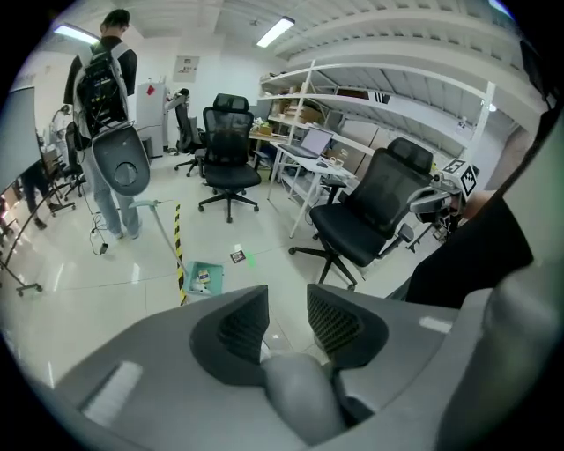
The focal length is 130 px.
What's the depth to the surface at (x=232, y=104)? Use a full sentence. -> The picture puts the surface at (x=232, y=104) at a depth of 0.988 m.
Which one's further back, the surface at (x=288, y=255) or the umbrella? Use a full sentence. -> I'd need a view that shows the umbrella, and this one doesn't.
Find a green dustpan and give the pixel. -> (x=204, y=278)
